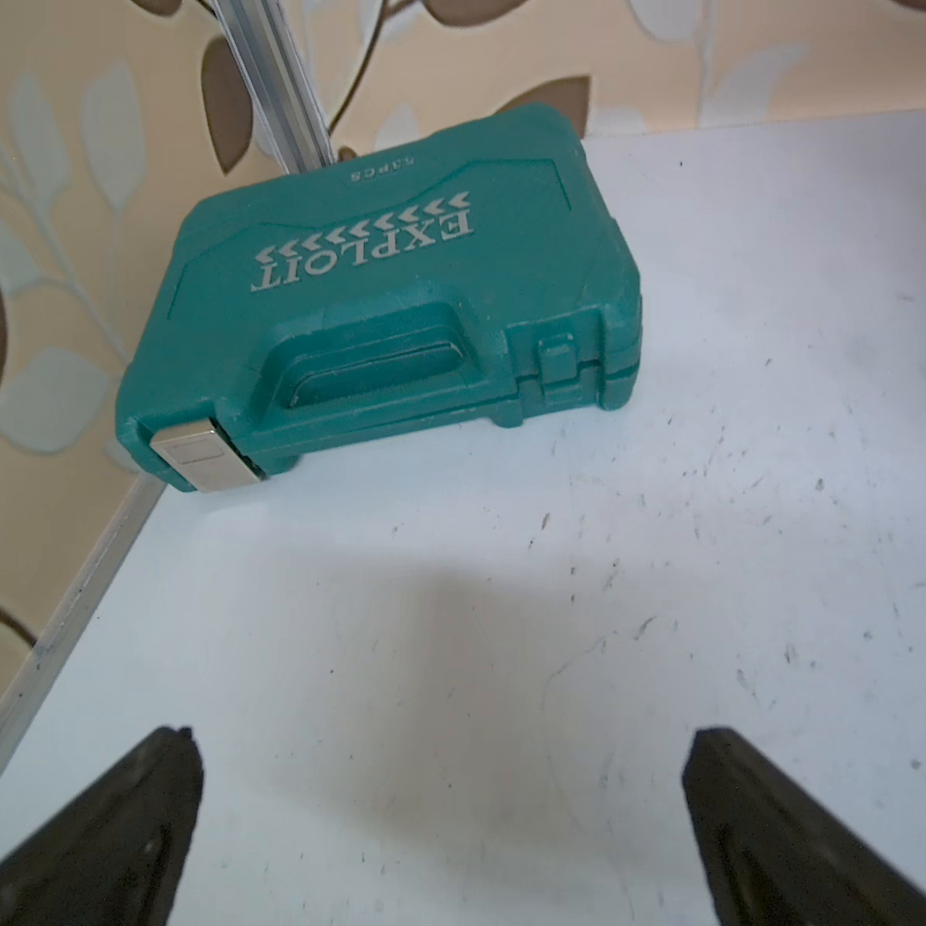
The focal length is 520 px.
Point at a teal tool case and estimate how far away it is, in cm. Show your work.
Pixel: (386, 319)
Edge pixels: (138, 347), (627, 245)
Apparent size = sqrt((627 - 138)^2 + (347 - 245)^2) = 500 px
Real size ≈ 23.3 cm
Depth = focal length * real size / apparent size = 520 * 23.3 / 500 = 24.2 cm
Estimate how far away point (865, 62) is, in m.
0.332
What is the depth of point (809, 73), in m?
0.343
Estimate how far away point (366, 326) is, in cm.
24.0
